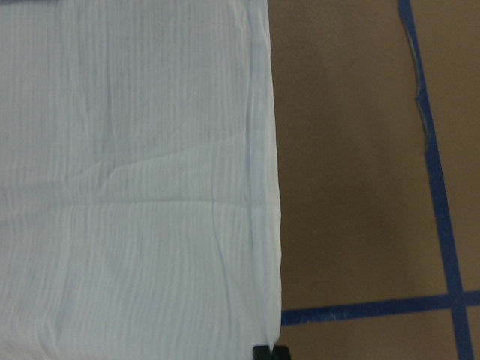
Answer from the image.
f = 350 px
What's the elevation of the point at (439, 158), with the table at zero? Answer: 0 millimetres
